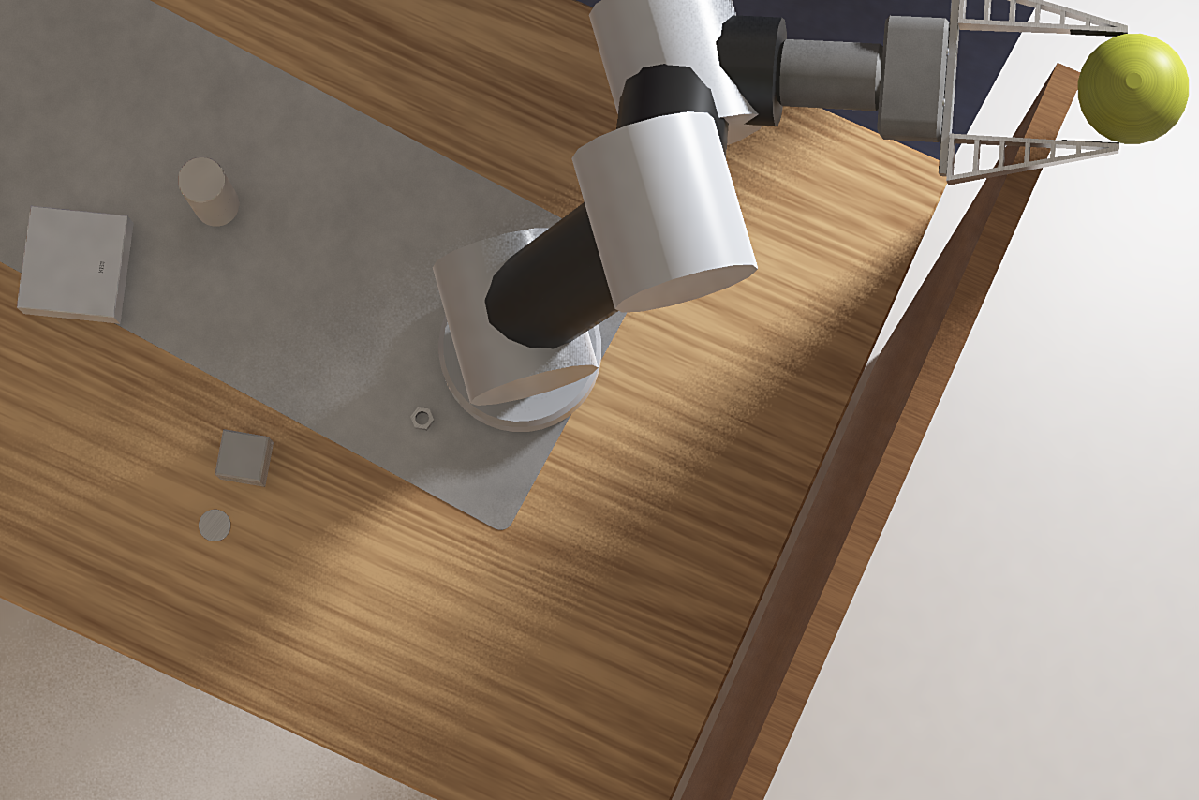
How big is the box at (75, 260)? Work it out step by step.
Actual span ≈ 8.5 cm
Opposite edges: (68, 317), (82, 210)
Apparent span = √((82 - 68)² + (317 - 210)²) = 108 px
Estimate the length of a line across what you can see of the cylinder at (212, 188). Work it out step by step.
Actual span ≈ 3.4 cm
Opposite edges: (189, 203), (227, 180)
Apparent span = √((227 - 189)² + (203 - 180)²) = 44 px
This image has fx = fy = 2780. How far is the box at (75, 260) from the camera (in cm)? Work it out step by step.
Distance = focal length × actual span / apparent span = 2780 × 8.5 / 108 = 218.8 cm
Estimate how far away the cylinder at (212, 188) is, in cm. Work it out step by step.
Distance = focal length × actual span / apparent span = 2780 × 3.4 / 44 = 214.8 cm
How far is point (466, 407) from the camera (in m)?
2.155
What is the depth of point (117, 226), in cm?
217.3
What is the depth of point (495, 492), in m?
2.172
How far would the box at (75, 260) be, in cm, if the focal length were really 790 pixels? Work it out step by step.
Distance = focal length × actual span / apparent span = 790 × 8.5 / 108 = 62.2 cm
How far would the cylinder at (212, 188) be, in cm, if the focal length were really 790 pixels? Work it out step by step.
Distance = focal length × actual span / apparent span = 790 × 3.4 / 44 = 61.0 cm
